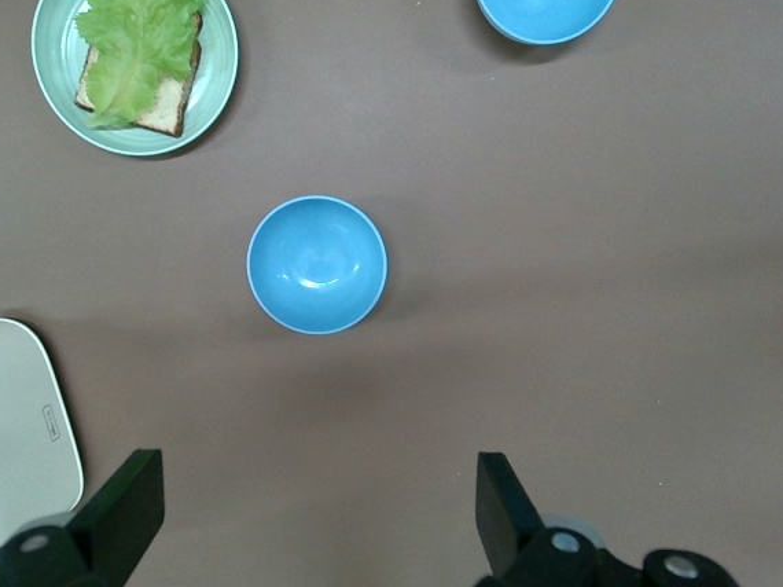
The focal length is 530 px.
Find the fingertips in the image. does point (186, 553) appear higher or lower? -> Point (186, 553) is lower in the image.
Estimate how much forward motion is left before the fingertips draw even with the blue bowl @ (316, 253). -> Estimated 15.6 inches.
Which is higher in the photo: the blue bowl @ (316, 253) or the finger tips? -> The blue bowl @ (316, 253) is higher in the photo.
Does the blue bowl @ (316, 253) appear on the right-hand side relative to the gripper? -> No
